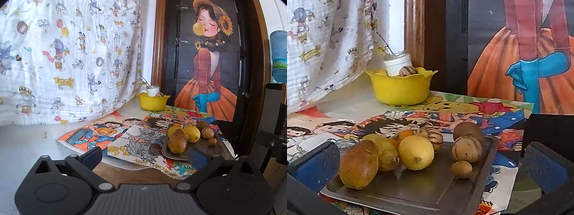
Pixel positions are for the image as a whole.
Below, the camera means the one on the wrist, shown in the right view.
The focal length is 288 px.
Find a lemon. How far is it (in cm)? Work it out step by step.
Position in the image: (416, 152)
Endpoints: (397, 150), (434, 150)
Span in pixels = 434 - 397 = 37 px
Real span ≈ 5.4 cm
Depth = focal length * real span / span in pixels = 288 * 5.4 / 37 = 42.0 cm
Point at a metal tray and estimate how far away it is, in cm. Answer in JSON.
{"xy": [428, 194], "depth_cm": 34.8}
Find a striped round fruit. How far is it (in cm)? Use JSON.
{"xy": [467, 149], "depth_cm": 43.7}
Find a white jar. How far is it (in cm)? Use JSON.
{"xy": [397, 62], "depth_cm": 83.7}
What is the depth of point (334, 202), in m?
0.32
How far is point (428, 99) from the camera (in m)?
0.94
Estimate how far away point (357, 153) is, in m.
0.36
